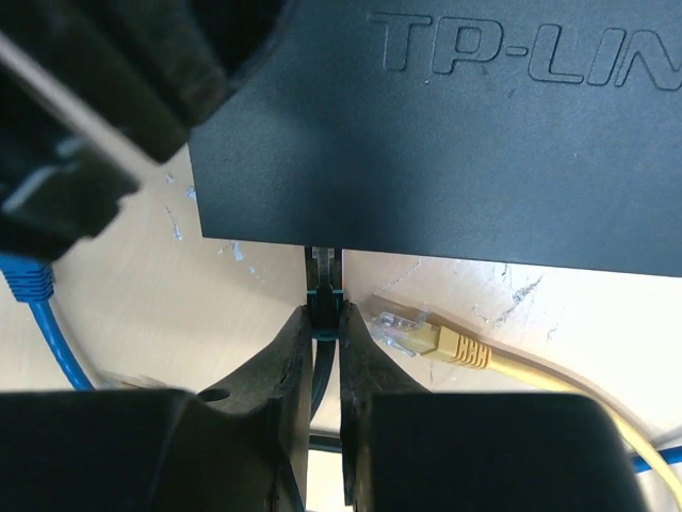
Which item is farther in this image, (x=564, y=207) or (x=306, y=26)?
(x=564, y=207)

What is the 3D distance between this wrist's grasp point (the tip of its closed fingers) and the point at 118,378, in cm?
10.1

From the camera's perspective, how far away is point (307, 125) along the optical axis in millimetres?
98

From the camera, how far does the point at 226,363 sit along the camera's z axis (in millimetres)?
170

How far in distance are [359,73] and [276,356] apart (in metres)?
0.066

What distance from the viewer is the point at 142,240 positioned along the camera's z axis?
0.140 metres

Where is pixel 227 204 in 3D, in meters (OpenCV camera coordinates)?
(-0.030, -0.014, 0.110)

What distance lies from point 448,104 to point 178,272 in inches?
4.11

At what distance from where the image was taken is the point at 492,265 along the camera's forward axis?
138mm

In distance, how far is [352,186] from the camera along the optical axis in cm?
10.6

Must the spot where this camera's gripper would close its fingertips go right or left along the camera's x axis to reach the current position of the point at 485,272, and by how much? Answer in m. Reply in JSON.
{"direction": "right", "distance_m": 0.052}

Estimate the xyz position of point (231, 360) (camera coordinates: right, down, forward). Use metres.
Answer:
(-0.045, 0.040, 0.169)

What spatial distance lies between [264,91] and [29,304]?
126 millimetres

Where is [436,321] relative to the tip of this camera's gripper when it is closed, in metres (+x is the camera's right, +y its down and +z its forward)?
(0.039, 0.003, 0.002)

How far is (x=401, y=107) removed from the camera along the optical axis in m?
0.095

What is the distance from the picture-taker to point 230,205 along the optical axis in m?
0.110

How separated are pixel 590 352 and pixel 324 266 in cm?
10.6

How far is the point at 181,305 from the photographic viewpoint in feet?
0.509

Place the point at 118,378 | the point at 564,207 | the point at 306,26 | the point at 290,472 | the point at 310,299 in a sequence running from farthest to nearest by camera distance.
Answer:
the point at 118,378 > the point at 310,299 > the point at 564,207 > the point at 306,26 > the point at 290,472

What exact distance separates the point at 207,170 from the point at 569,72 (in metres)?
0.086

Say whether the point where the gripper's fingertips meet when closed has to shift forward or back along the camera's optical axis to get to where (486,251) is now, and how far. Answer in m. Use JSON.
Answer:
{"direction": "back", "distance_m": 0.035}

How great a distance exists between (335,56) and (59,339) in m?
0.148

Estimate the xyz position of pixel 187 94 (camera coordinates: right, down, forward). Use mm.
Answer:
(-14, -15, 37)

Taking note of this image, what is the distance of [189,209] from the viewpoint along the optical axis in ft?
0.436

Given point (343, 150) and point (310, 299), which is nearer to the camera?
point (343, 150)

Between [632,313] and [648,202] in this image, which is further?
[632,313]

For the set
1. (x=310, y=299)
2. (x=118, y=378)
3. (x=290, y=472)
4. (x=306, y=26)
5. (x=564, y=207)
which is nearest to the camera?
(x=290, y=472)
